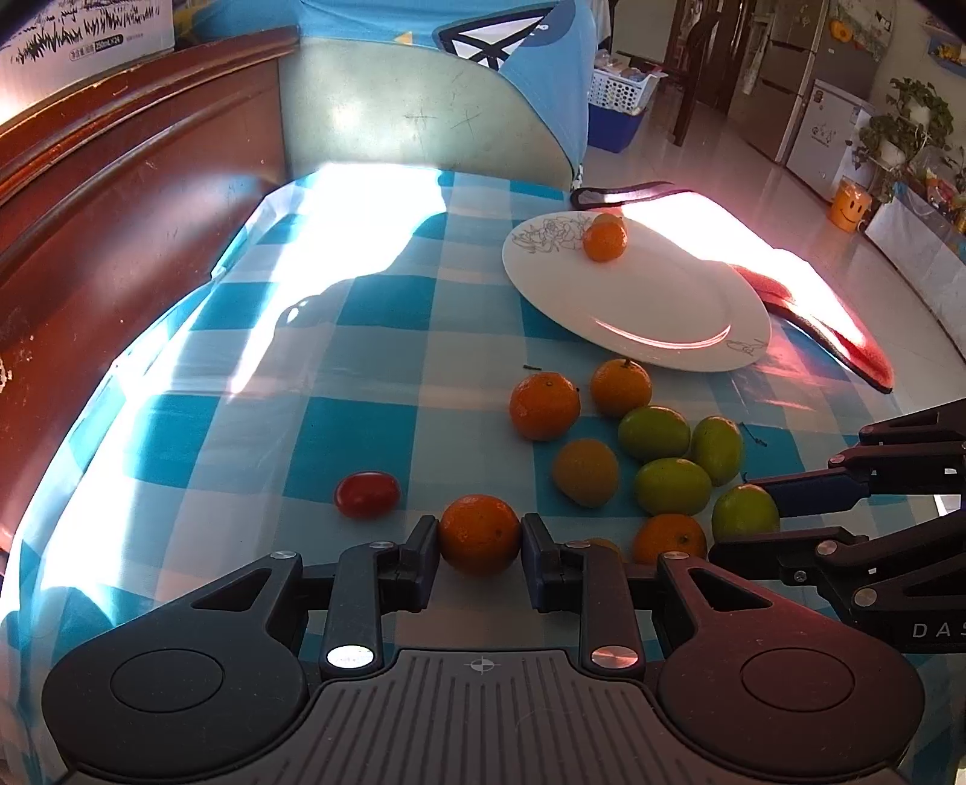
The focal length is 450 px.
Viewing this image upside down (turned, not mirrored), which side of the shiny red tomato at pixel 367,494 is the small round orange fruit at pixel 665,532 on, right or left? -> Left.
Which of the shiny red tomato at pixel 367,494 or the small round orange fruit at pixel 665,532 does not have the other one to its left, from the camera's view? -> The shiny red tomato.
